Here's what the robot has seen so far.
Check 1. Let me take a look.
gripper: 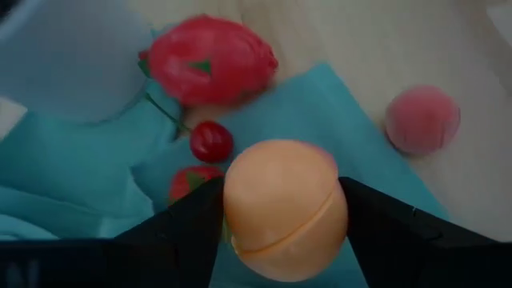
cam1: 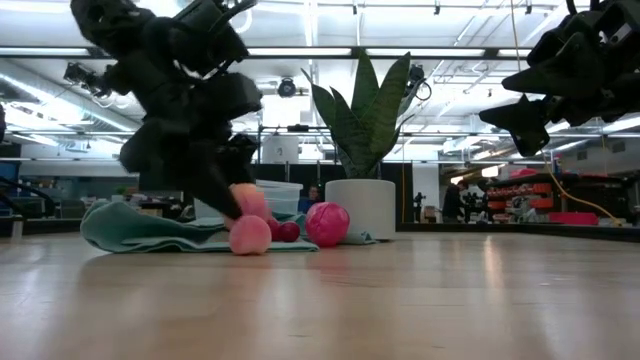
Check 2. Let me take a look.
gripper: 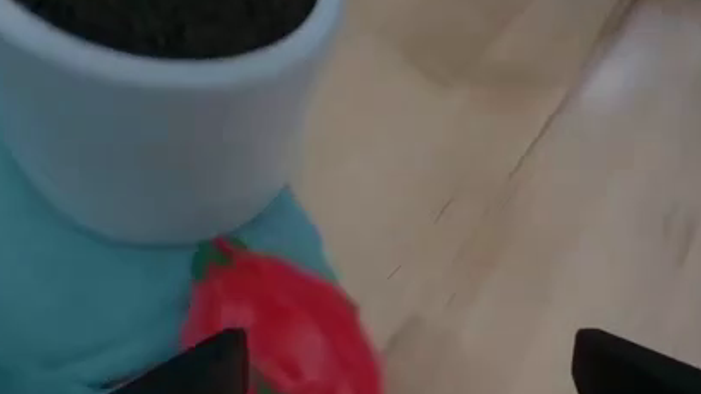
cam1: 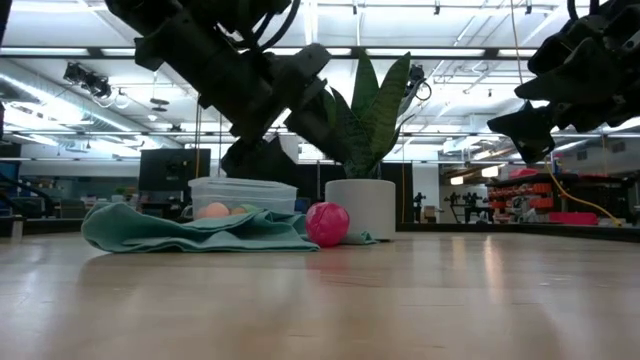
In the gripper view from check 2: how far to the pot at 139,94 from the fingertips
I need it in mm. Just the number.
82
